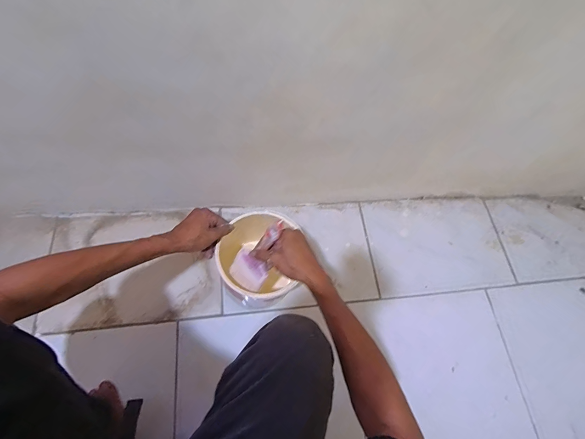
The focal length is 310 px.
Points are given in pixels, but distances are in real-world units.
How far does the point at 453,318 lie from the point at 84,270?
0.766m

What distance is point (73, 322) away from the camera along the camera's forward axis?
681 millimetres

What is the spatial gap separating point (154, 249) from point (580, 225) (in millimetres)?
1113

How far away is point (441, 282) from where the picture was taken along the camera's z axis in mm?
783

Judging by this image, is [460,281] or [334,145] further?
[460,281]

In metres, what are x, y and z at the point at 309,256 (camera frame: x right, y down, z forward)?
(0.029, 0.063, 0.513)

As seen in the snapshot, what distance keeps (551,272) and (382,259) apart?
44.9cm

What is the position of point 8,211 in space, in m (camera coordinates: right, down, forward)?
(-0.679, -0.019, 0.736)

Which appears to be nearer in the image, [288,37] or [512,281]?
[288,37]

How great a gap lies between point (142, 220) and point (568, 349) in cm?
110.3

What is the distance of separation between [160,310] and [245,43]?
58.9cm

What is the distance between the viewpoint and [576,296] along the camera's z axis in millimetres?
795

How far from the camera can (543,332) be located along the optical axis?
777 millimetres

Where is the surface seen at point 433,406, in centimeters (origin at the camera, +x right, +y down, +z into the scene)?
(30.9, 41.0, 67.5)

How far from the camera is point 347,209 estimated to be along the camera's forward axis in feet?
2.790

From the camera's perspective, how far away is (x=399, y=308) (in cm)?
75.6

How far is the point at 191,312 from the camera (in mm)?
717

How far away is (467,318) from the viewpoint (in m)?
0.745

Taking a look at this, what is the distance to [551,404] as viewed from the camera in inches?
26.71

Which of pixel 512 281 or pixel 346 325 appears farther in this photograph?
pixel 512 281

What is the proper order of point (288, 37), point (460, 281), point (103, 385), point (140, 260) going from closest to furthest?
point (288, 37) → point (140, 260) → point (103, 385) → point (460, 281)

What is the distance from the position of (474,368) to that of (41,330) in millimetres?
972

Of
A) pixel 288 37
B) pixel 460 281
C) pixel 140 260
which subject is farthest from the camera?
pixel 460 281
